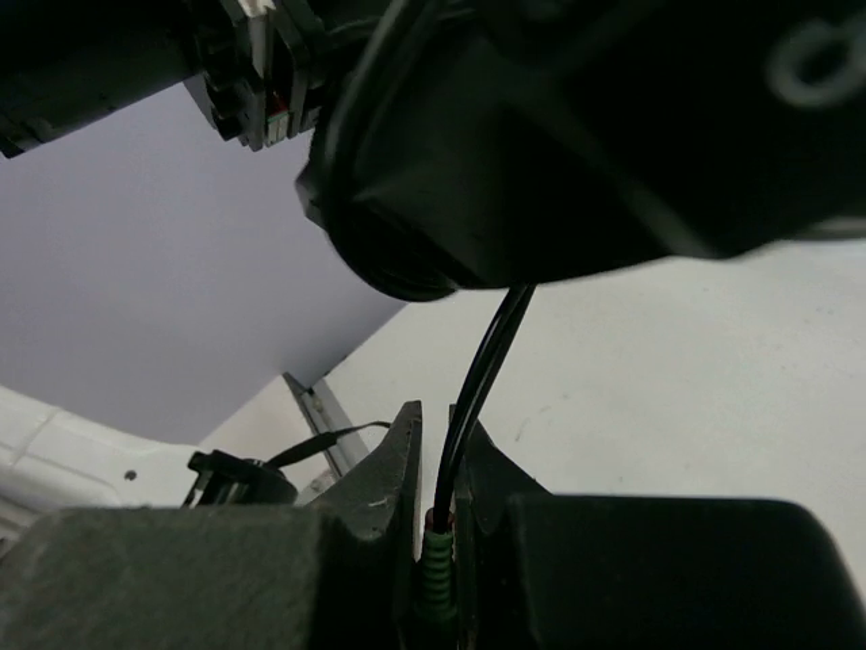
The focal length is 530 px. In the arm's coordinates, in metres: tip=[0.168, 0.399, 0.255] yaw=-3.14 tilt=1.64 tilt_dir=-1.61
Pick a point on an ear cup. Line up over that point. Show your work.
Ear cup: at (540, 149)
Where the gripper would land: below the image
Gap right in the image: about 0.056 m
Gap up in the image: about -0.033 m (measured parallel to the ground, though from here the point appears above the landing spot)
Image right, in the arm's axes = (cos(yaw), sin(yaw)) = (cos(-3.14), sin(-3.14)) = (-1.000, -0.002)
Image up, in the arm's axes = (-sin(yaw), cos(yaw)) = (0.002, -1.000)
Move = gap right * image right + gap up * image up = 0.056 * (-1.000, -0.002) + (-0.033) * (0.002, -1.000) = (-0.056, 0.033) m
New position = tip + move = (0.168, 0.399) + (-0.056, 0.033) = (0.112, 0.432) m
Length of the move = sqrt((-0.056)^2 + 0.033^2) = 0.065 m
Lined up before the move (within 0.02 m)? 0.065 >= 0.02, so no
